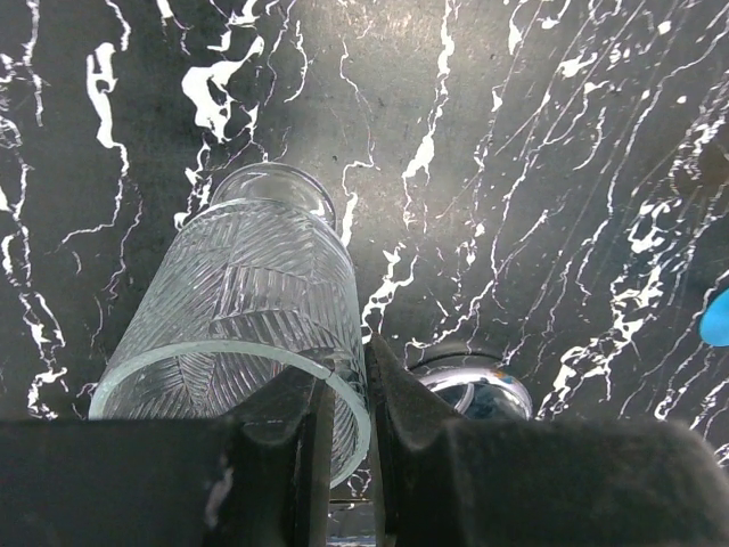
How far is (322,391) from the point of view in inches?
3.52

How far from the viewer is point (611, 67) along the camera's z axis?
0.850 ft

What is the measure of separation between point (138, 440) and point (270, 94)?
0.24m

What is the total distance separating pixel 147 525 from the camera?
29 millimetres

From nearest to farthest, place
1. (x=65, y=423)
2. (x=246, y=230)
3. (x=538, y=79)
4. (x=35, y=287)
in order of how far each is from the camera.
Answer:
(x=65, y=423), (x=246, y=230), (x=538, y=79), (x=35, y=287)

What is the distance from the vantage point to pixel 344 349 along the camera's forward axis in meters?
0.11

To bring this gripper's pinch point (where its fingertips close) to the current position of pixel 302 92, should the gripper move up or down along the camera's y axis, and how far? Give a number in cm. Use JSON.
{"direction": "up", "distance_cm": 11.9}

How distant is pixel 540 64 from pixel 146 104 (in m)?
0.22

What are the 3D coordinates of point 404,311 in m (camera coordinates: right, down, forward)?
(0.036, 0.026, 0.330)

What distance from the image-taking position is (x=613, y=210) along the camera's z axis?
1.020ft

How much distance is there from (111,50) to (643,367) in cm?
47.0

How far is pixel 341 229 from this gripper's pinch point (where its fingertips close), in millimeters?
147

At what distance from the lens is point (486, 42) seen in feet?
0.79

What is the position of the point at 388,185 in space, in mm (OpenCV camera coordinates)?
(20, -57, 277)

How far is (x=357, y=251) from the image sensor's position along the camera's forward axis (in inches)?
11.73

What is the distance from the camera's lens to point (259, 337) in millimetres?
98

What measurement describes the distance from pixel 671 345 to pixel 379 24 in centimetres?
37.0

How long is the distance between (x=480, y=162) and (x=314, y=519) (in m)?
0.25

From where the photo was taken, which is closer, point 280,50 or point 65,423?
point 65,423

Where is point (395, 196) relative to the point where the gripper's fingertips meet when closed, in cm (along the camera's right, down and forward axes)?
(2.7, -6.9, 13.2)

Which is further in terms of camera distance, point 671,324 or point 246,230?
point 671,324

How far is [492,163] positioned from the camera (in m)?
0.28

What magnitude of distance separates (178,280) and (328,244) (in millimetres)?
48

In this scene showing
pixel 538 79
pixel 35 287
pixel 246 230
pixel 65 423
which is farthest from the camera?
pixel 35 287

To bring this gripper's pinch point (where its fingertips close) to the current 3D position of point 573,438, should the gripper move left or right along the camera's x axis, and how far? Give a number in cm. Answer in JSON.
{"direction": "right", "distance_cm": 1.8}

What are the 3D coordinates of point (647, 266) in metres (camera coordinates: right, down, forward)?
(0.226, -0.008, 0.342)

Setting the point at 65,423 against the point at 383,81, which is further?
the point at 383,81
